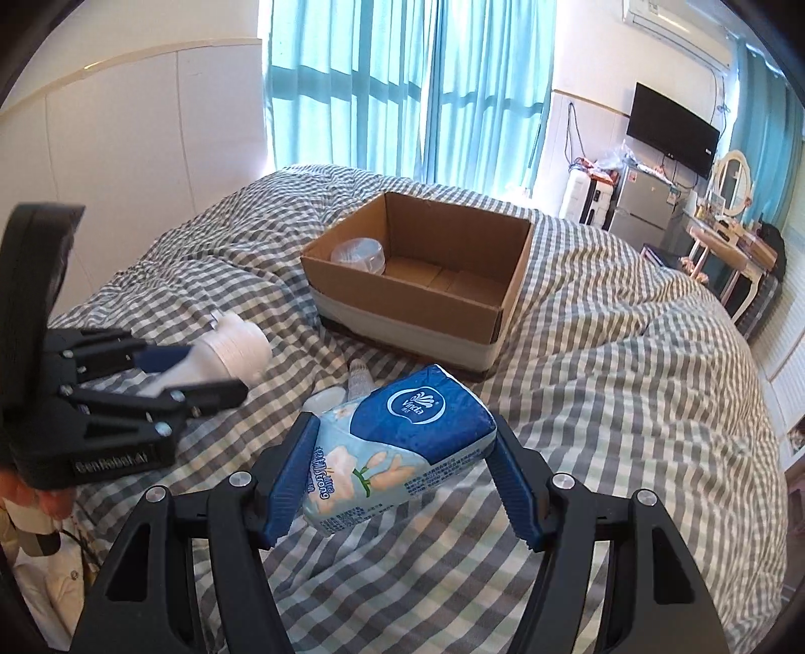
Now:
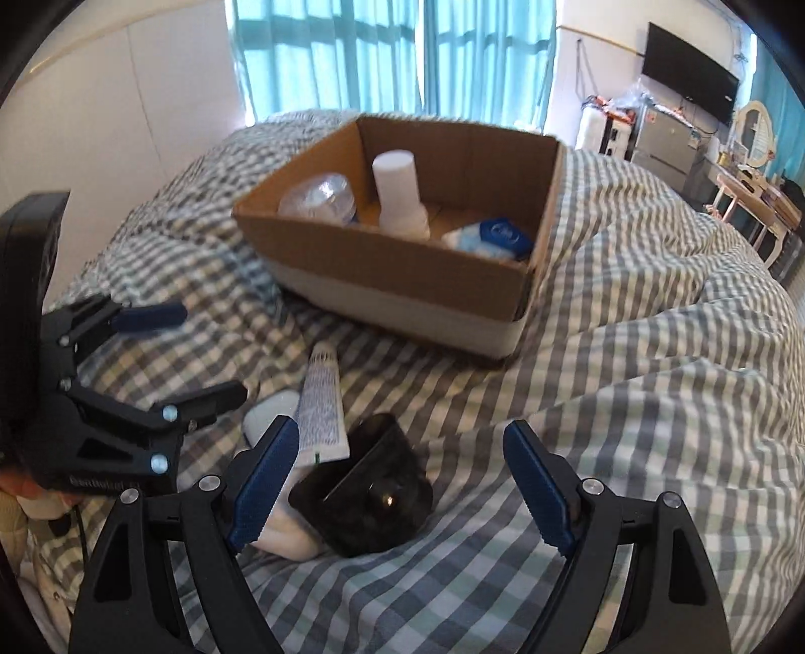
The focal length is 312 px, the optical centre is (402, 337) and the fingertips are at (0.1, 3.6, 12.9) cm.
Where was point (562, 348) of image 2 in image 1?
[524, 366]
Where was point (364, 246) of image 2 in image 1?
[391, 291]
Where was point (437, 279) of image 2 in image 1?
[443, 315]
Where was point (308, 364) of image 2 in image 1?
[349, 372]
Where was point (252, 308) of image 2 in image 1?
[306, 329]
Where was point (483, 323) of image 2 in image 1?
[470, 346]
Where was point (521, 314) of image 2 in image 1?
[495, 339]
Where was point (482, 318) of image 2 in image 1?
[469, 342]
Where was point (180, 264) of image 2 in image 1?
[250, 289]
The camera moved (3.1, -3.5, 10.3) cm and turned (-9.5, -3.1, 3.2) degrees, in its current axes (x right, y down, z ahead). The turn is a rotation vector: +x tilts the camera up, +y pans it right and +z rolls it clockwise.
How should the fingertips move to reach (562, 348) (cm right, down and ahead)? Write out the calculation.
Same point in image 1: (524, 366)
Lens distortion: small
Without the rotation = (524, 366) rotated by (9.5, 3.1, -3.2) degrees = (544, 307)
Shift in y = 307 - 348 = -41 px
Pixels from centre = 307 - 337 = -30 px
Depth = (focal length × move down - pixels from centre × move ahead) / shift = (312 × (-3.5) - (-30) × 10.3) / (-41) = (-1092 - (-309)) / (-41) = -783 / (-41) = 19.1 cm
Right of the camera ≈ 10.9 cm
Down from the camera ≈ 0.7 cm
From the fingertips = (right, down, depth) - fingertips = (10.9, 0.7, 19.1) - (0.1, 3.6, 12.9) = (10.8, -2.9, 6.2) cm
If I closed now, would that point be between the fingertips? no
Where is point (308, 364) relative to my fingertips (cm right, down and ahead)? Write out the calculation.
Same point in image 1: (349, 372)
Lens distortion: small
Without the rotation = (349, 372) rotated by (9.5, 3.1, -3.2) degrees = (367, 322)
Shift in x = 367 - 308 = 59 px
Pixels from centre = 367 - 402 = -35 px
Depth = (focal length × move right - pixels from centre × move ahead) / shift = (312 × 3.1 - (-35) × 10.3) / 59 = (967.2 - (-360.5)) / 59 = 1327.7 / 59 = 22.5 cm
Right of the camera ≈ -7.0 cm
Down from the camera ≈ 2.0 cm
From the fingertips = (right, down, depth) - fingertips = (-7.0, 2.0, 22.5) - (0.1, 3.6, 12.9) = (-7.1, -1.6, 9.6) cm
If I closed now, would that point be between the fingertips? no
